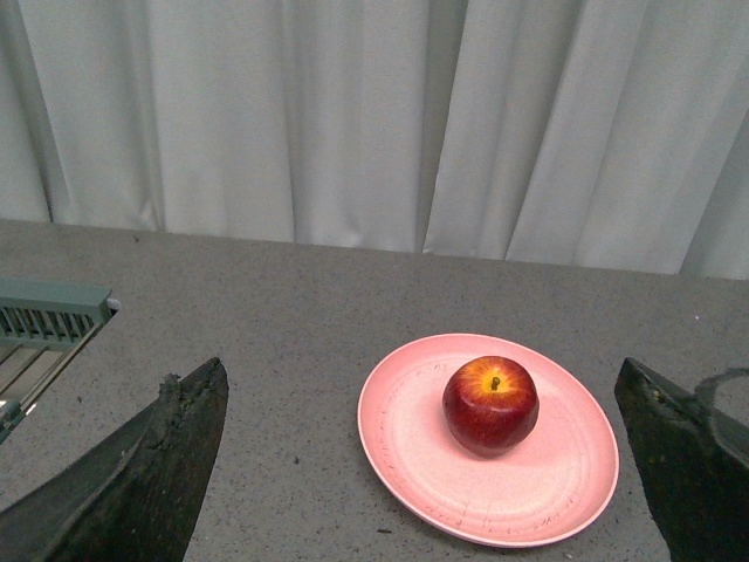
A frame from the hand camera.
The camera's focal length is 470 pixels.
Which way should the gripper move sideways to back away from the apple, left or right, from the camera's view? left
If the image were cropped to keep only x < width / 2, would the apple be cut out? yes
